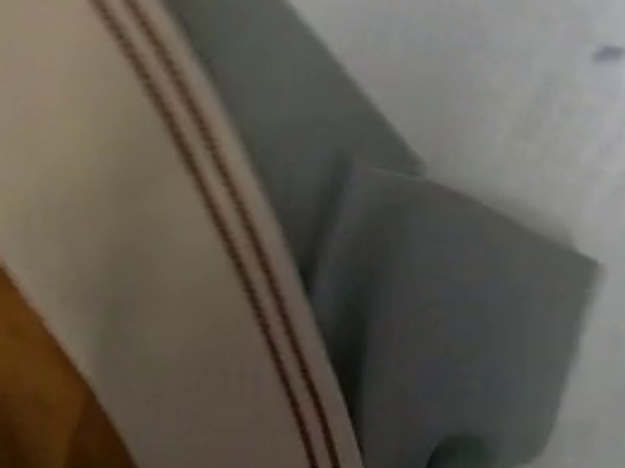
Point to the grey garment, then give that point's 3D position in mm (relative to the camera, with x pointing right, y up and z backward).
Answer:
[445,322], at (19, -13, -133)

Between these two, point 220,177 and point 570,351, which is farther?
point 570,351

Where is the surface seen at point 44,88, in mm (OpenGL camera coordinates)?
(-33, 18, -119)

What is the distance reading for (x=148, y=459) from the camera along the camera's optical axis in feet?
0.419

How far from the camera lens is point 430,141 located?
135 millimetres

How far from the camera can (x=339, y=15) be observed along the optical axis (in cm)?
13.2

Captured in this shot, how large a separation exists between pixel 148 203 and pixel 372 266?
32 mm

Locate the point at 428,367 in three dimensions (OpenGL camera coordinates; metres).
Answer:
(0.016, -0.019, -0.133)

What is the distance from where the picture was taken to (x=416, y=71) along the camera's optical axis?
133mm

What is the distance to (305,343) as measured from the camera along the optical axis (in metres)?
0.124

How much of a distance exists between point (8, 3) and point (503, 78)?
0.065m

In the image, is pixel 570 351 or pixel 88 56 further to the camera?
pixel 570 351

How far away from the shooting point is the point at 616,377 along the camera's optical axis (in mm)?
143

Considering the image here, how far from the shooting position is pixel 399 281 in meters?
0.131

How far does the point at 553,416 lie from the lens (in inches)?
5.71

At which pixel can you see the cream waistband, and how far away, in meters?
(218, 466), 0.127 meters

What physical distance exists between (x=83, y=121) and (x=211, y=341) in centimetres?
3.2

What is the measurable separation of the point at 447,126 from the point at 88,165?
0.164 ft
